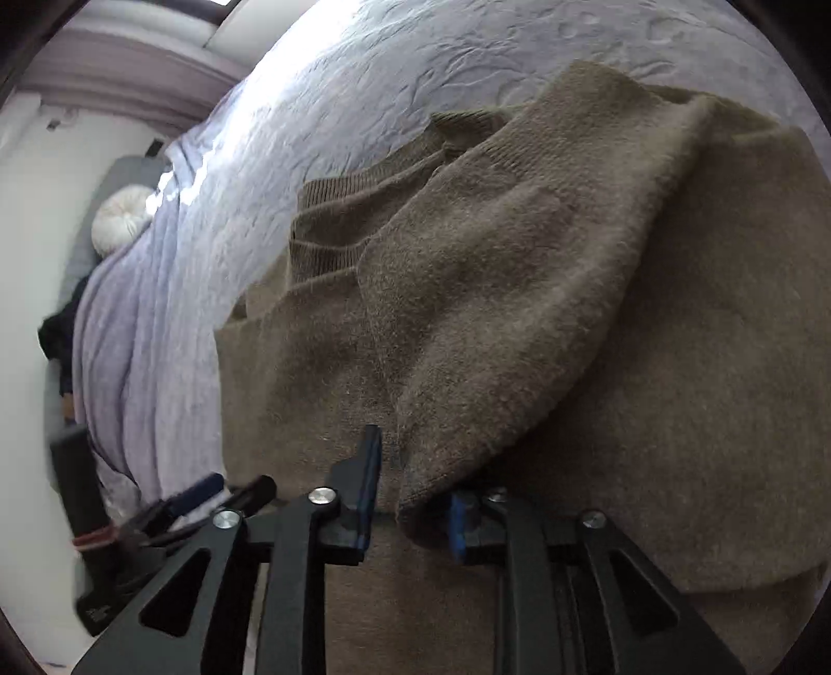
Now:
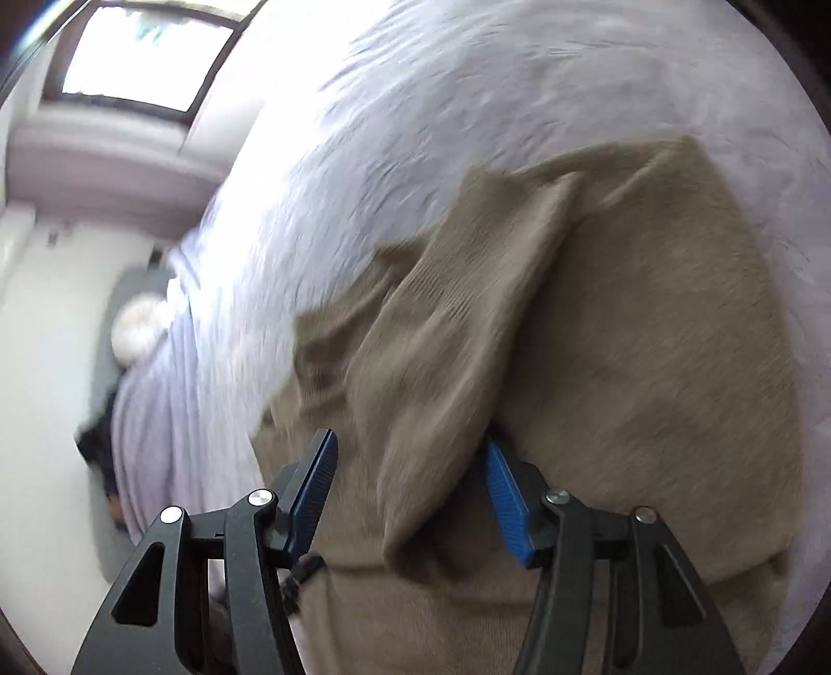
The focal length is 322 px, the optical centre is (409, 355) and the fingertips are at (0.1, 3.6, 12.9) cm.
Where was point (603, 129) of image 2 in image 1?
[719, 87]
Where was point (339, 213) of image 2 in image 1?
[385, 90]
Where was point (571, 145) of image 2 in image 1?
[685, 85]
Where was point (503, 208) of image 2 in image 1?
[615, 106]
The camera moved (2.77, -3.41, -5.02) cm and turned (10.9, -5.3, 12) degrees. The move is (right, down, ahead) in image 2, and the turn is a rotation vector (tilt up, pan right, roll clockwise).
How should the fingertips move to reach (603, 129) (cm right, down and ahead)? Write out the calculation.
Same point in image 1: (719, 87)
Lens distortion: too large to triangulate
Depth ≈ 11.6 cm
Right of the camera ≈ 10.4 cm
Down from the camera ≈ -12.2 cm
Offset = (right, down, depth) − fingertips = (10.4, -12.2, 11.6) − (0.1, 3.6, 12.9) = (10.3, -15.8, -1.3) cm
Would the fingertips close on that exact spot? no
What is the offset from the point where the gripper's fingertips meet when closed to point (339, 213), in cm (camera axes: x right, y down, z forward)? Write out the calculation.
Same point in image 1: (385, 90)
Lens distortion: too large to triangulate
Depth ≈ 29.3 cm
Right of the camera ≈ -7.0 cm
Down from the camera ≈ -14.1 cm
Offset = (right, down, depth) − fingertips = (-7.0, -14.1, 29.3) − (0.1, 3.6, 12.9) = (-7.1, -17.7, 16.4) cm
Would the fingertips close on that exact spot? no
